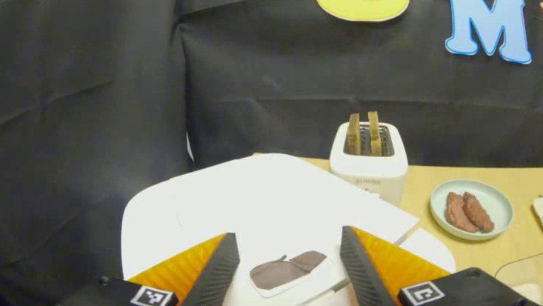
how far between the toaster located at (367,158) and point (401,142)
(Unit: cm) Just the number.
11.0
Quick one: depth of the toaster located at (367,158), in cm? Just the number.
39.1
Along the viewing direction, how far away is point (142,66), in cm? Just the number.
71.7
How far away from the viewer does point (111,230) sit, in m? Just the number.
0.698
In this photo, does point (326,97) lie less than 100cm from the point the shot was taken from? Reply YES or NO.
YES
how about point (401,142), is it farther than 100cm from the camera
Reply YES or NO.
NO
